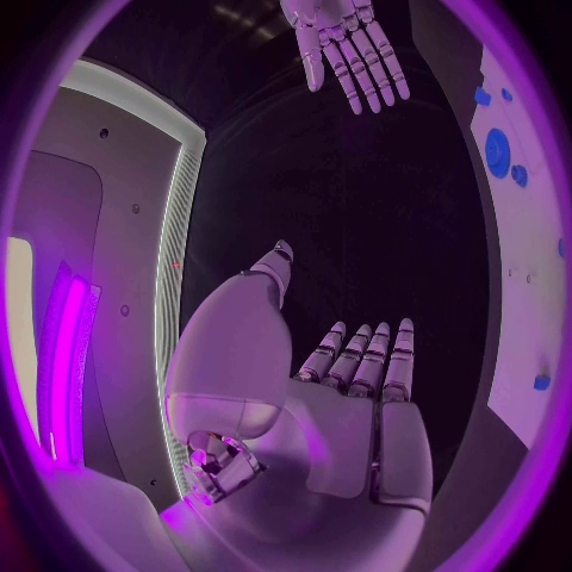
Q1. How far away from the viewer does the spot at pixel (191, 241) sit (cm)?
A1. I'd estimate 102.7 cm.

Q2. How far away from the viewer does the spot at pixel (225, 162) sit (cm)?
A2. I'd estimate 86.1 cm.

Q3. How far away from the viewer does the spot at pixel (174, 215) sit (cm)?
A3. I'd estimate 101.6 cm.

